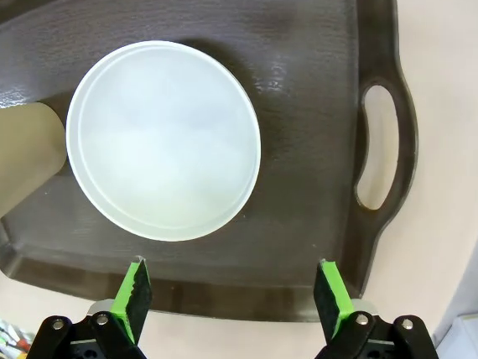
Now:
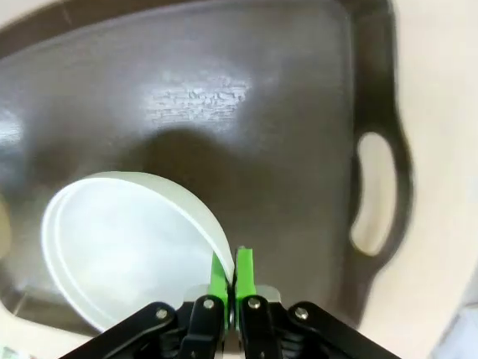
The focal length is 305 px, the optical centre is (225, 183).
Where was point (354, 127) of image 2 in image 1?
[359, 78]
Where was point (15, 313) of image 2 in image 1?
[9, 274]
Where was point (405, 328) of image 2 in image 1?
[406, 304]
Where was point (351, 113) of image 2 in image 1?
[357, 69]
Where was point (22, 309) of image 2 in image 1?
[16, 271]
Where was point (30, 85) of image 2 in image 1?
[54, 33]
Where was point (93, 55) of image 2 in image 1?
[119, 5]
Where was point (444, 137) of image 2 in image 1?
[443, 100]
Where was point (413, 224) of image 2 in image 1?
[416, 186]
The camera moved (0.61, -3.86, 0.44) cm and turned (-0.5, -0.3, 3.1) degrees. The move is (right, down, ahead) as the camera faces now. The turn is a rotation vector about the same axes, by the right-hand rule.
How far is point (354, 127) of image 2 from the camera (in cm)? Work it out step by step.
Same point in image 1: (359, 78)
Lens distortion: too large to triangulate
Depth ≈ 17.6 cm
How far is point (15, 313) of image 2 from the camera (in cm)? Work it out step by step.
Same point in image 1: (9, 274)
Lens distortion: too large to triangulate
Depth ≈ 28.1 cm
